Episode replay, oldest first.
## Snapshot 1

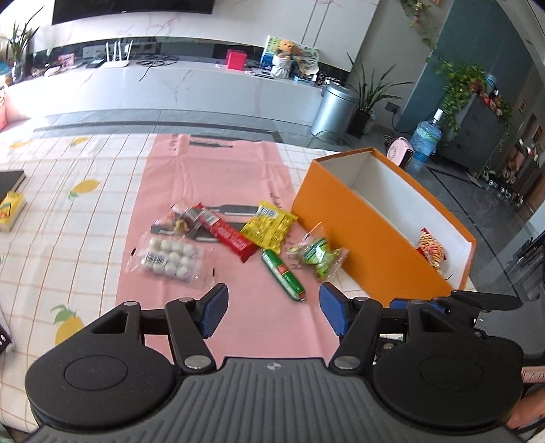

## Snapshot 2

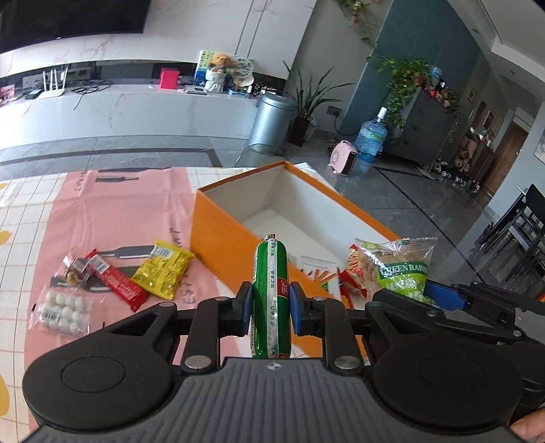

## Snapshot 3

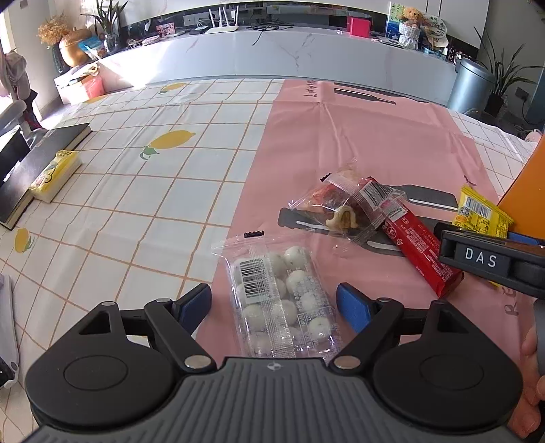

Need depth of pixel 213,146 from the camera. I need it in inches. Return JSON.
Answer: {"value_in": 10}
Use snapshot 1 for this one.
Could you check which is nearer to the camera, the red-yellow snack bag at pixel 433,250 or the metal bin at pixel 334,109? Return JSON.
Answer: {"value": "red-yellow snack bag"}
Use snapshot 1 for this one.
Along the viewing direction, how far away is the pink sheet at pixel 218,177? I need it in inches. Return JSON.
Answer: {"value_in": 18}
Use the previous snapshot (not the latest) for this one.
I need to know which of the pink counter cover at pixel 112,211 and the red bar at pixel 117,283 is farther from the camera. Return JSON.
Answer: {"value": "pink counter cover"}
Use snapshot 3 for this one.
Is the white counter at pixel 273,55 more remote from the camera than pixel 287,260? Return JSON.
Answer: {"value": true}
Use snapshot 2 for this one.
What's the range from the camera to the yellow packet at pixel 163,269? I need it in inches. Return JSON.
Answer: {"value_in": 13}
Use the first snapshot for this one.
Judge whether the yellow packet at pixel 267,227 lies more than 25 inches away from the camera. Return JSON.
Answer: {"value": false}
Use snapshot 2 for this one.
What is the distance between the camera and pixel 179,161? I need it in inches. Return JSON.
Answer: {"value_in": 54}
